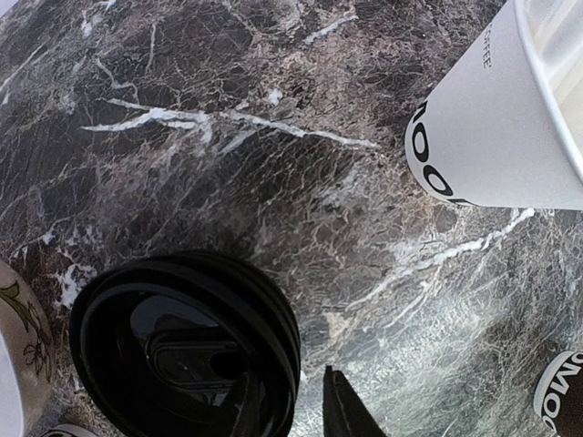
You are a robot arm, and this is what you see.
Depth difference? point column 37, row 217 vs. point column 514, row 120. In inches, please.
3.2 inches
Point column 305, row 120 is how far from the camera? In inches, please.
6.3 inches
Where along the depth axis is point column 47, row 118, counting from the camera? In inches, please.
5.9 inches
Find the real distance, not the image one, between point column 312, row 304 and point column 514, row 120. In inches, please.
4.9 inches
